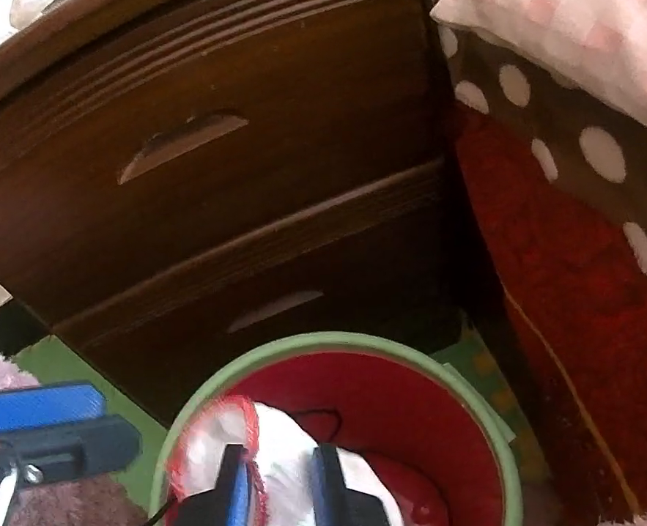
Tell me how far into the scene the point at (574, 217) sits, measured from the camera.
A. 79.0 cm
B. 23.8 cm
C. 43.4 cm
B
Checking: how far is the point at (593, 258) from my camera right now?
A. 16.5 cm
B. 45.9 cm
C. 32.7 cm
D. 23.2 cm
D
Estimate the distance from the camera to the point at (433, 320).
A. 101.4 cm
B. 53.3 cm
B
